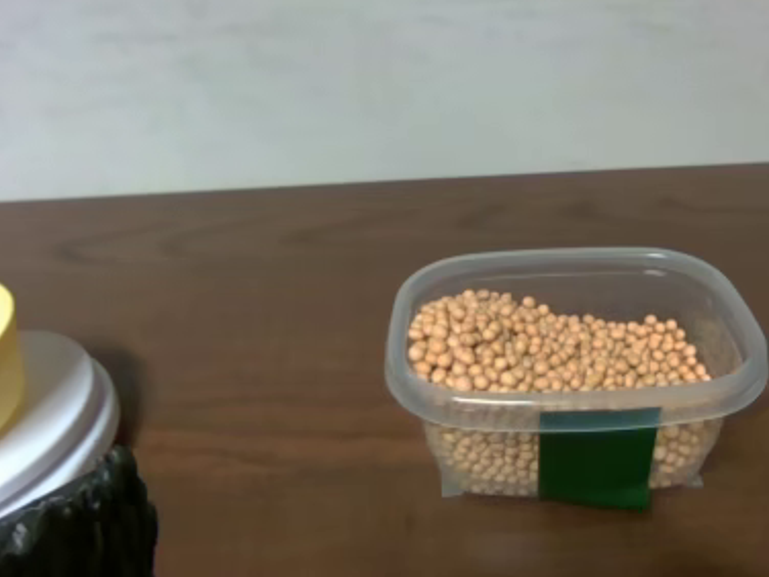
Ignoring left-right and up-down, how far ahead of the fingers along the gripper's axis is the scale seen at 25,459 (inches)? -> 6.1 inches.
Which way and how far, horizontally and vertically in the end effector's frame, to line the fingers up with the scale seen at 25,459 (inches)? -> Left by 7.7 inches, down by 4.7 inches.
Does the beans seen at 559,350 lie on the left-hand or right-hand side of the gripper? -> Right.
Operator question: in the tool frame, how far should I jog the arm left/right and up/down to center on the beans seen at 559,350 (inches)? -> Right by 1.6 inches, down by 3.3 inches.
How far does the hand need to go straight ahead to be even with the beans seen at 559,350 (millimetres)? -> 190 millimetres.
